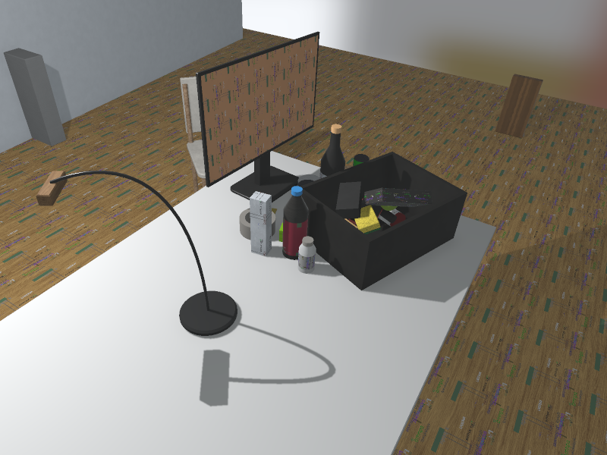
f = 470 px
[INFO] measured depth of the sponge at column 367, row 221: 1.29 m.
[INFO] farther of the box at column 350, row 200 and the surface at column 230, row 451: The box at column 350, row 200.
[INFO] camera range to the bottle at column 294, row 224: 1.27 m.
